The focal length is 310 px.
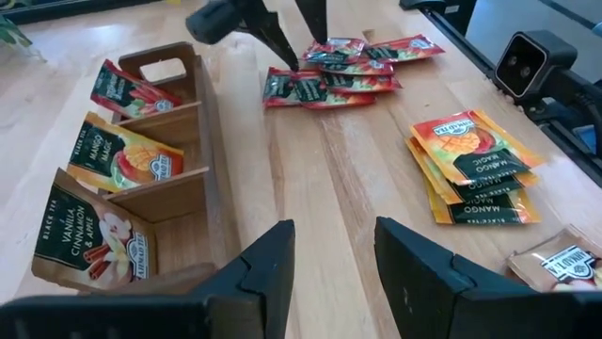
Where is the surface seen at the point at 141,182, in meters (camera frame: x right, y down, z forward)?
(-0.114, 0.007, 0.214)

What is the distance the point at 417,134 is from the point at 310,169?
0.299ft

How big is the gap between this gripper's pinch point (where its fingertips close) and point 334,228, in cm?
10.8

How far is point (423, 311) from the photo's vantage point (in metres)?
0.071

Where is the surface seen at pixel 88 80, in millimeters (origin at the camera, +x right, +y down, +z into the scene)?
(-274, -118, 385)

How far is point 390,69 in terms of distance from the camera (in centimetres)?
30.7

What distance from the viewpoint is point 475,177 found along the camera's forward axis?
208mm

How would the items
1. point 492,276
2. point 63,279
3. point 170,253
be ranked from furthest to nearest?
point 170,253, point 63,279, point 492,276

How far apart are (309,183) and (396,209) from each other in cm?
6.9

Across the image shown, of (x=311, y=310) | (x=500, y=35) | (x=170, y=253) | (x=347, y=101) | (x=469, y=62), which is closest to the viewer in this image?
(x=311, y=310)

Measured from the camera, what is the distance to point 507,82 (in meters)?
0.278

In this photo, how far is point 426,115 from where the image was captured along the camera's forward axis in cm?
28.0

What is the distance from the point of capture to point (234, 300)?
0.045m

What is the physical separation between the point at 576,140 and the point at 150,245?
33.4cm

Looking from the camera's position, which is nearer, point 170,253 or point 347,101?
point 170,253

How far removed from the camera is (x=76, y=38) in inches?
18.62

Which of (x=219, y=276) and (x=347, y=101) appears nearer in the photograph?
(x=219, y=276)

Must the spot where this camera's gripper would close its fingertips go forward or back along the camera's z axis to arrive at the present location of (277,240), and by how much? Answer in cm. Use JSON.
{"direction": "back", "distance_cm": 2.4}

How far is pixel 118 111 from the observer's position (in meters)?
0.243

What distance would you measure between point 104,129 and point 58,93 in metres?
0.232

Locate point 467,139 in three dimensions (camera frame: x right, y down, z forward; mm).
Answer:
(125, -25, 232)

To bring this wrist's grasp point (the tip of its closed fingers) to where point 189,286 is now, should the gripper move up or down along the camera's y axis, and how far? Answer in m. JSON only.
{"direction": "down", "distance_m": 0.034}

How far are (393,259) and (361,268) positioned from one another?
11.3cm

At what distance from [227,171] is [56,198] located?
12.1cm

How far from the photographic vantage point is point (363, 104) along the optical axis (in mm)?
297

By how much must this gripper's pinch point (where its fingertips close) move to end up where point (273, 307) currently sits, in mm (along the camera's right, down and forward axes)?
(-17, 12, -40)

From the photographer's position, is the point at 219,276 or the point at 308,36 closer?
the point at 219,276
